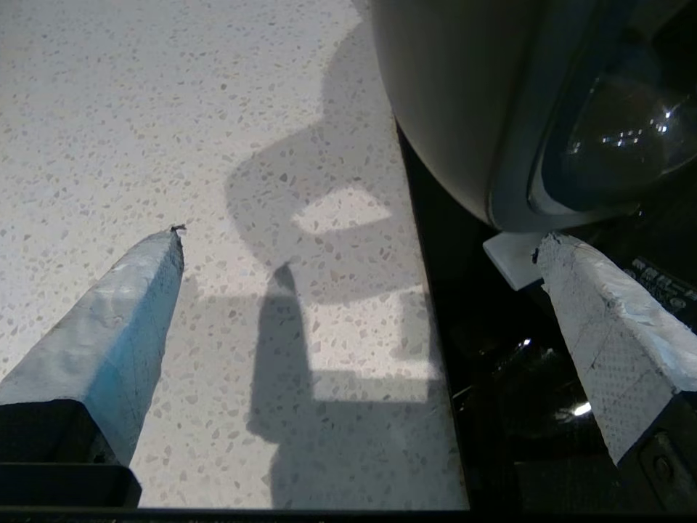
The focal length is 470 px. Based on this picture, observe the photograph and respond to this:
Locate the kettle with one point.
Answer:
(459,108)

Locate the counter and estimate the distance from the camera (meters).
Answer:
(73, 182), 0.234 meters

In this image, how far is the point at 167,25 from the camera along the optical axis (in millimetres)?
282

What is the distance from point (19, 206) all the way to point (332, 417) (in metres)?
0.19

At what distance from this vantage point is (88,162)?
239mm

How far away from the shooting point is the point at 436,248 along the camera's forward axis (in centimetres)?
20.1

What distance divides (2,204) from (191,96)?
0.369 feet

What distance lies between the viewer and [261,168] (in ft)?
0.75

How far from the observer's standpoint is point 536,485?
0.530 ft

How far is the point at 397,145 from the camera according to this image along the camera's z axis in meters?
0.23

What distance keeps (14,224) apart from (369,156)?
0.18m

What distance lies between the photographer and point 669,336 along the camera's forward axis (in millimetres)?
87

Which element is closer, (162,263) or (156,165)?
(162,263)

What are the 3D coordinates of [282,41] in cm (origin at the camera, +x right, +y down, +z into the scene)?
(-3.8, -12.6, 26.8)

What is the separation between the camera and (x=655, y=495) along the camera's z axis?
0.08 m

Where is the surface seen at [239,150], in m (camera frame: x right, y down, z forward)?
(-0.055, -0.056, 0.235)

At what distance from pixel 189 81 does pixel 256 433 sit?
0.636ft

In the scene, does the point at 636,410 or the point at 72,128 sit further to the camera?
the point at 72,128

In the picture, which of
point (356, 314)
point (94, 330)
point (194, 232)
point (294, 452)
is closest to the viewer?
point (94, 330)
